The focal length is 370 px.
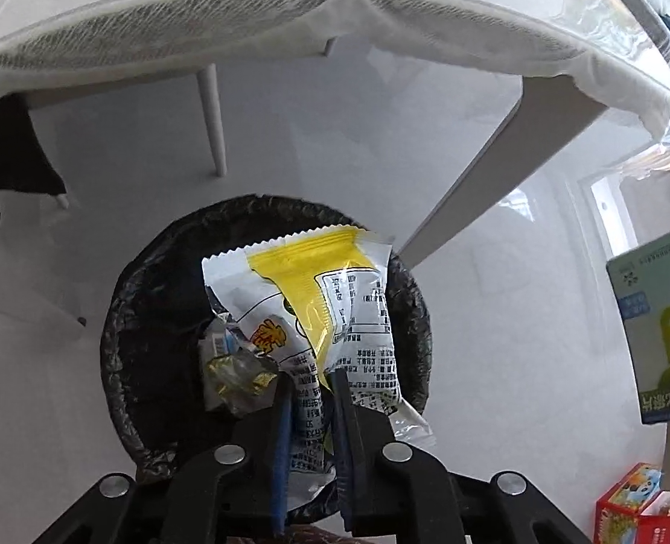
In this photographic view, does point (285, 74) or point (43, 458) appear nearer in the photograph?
point (43, 458)

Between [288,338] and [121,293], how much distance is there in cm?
22.7

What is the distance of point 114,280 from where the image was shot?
0.734 metres

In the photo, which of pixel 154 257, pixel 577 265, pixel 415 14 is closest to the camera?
pixel 415 14

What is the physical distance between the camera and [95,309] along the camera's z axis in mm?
709

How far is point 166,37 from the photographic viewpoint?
9.7cm

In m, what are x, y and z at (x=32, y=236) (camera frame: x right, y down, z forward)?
(-0.745, -0.106, 0.698)

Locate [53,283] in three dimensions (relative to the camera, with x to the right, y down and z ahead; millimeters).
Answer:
(-658, 16, 692)

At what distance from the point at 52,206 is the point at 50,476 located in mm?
673

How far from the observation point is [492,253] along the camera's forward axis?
99.1cm

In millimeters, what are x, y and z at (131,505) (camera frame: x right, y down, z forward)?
(-41, 47, 56)

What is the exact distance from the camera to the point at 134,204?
0.782 metres

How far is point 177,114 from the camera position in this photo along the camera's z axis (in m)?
0.860

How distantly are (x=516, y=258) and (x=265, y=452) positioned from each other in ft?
3.575

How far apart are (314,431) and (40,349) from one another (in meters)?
0.875

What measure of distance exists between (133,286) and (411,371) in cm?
25.1

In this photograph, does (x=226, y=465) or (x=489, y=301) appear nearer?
(x=226, y=465)

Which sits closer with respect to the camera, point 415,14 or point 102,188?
point 415,14

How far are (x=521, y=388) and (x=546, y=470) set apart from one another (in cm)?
31.2

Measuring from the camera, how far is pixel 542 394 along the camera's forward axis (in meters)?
0.939

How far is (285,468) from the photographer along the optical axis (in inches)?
3.04

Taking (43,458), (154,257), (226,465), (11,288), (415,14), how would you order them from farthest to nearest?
(43,458), (11,288), (154,257), (415,14), (226,465)

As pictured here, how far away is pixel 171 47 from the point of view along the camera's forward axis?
10.2cm
